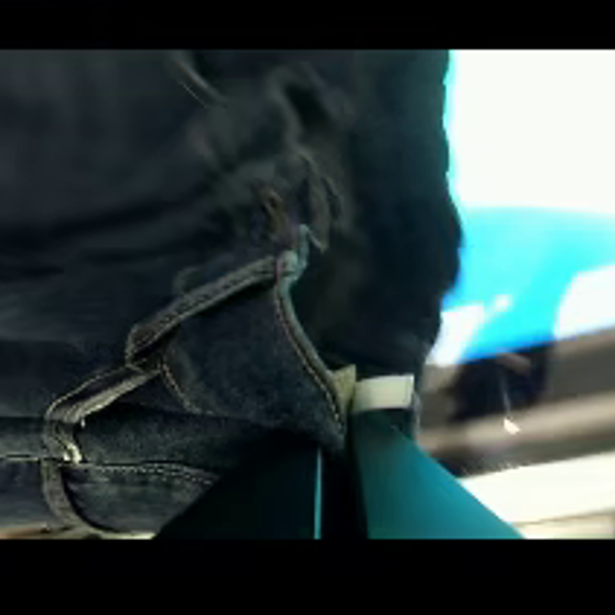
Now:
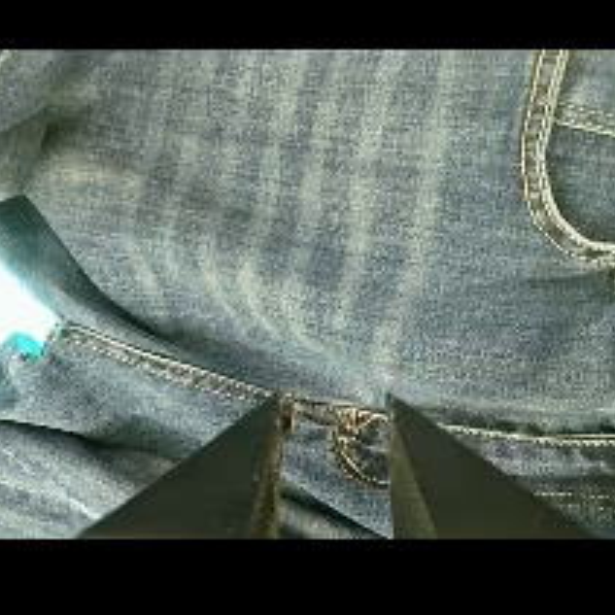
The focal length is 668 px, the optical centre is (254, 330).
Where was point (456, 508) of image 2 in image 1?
on the gripper
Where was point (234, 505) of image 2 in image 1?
on the gripper
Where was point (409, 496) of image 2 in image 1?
on the gripper
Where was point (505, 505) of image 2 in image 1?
on the gripper
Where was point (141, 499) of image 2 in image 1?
on the gripper
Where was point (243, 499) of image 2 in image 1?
on the gripper
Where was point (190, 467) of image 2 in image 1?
on the gripper
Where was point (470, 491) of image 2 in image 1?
on the gripper
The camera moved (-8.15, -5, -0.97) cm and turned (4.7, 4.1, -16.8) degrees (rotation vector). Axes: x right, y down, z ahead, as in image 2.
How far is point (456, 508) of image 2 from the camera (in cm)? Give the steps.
Same point in image 1: it moves with the camera, so can't triangulate
Depth by eye ~ 10.8 cm
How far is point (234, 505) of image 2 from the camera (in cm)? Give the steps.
Same point in image 1: it moves with the camera, so can't triangulate
Depth by eye ~ 11.0 cm
